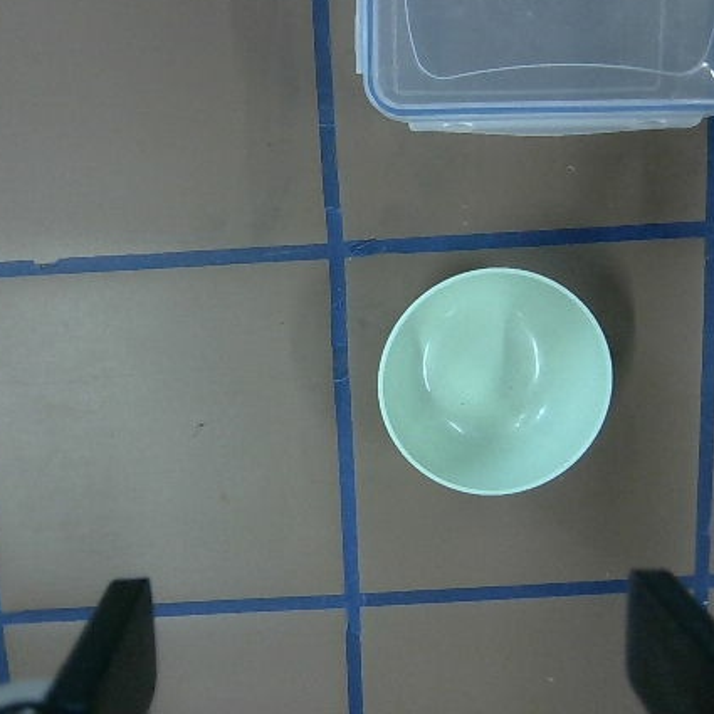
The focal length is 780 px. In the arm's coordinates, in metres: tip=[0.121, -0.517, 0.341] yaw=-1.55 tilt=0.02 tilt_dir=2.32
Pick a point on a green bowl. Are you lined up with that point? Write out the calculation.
Green bowl: pixel (494, 378)
Spot straight below the gripper: (354, 345)
Error right in the picture ≈ 0.090 m
Error up in the picture ≈ -0.023 m
Picture right, in the arm's axes = (cos(yaw), sin(yaw)) = (cos(-1.55), sin(-1.55)) = (0.021, -1.000)
Picture up, in the arm's axes = (-sin(yaw), cos(yaw)) = (1.000, 0.021)
Move = error right × picture right + error up × picture up = 0.090 × (0.021, -1.000) + (-0.023) × (1.000, 0.021) = (-0.021, -0.090) m
New position = tip + move = (0.121, -0.517) + (-0.021, -0.090) = (0.100, -0.607) m
Length of the move = √((-0.021)² + (-0.090)²) = 0.092 m
Lined up (within 0.02 m)? 0.092 ≥ 0.02, so no
